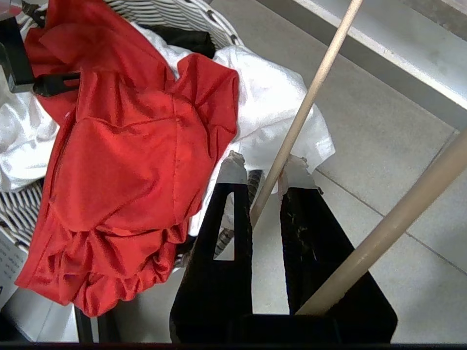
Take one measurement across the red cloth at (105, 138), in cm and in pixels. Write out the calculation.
Physical size ≈ 29.1 cm
Opposite edges: (35, 290), (150, 44)
Size in pixels = √((150 − 35)² + (290 − 44)²) = 272 px
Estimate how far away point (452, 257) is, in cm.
62.7
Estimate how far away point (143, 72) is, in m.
0.33
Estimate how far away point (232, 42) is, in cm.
34.5
